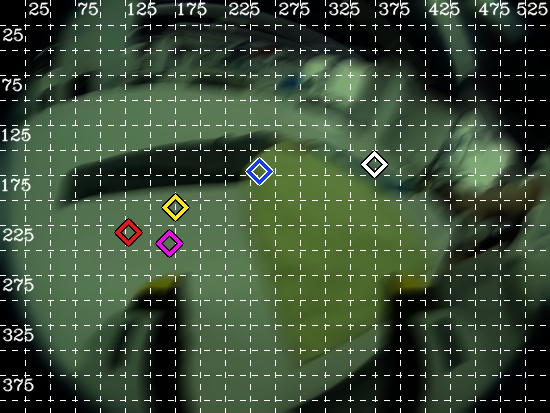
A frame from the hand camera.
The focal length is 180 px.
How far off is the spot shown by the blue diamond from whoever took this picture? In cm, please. 29.2 centimetres.
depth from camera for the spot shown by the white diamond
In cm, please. 62.9 centimetres.
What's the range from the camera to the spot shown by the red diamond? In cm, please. 13.8 centimetres.
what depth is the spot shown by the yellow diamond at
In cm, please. 18.9 centimetres.
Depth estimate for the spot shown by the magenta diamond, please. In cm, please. 15.4 centimetres.
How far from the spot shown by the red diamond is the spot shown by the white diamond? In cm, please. 73.4 centimetres.
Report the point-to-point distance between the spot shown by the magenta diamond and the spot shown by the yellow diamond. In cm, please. 5.2 centimetres.
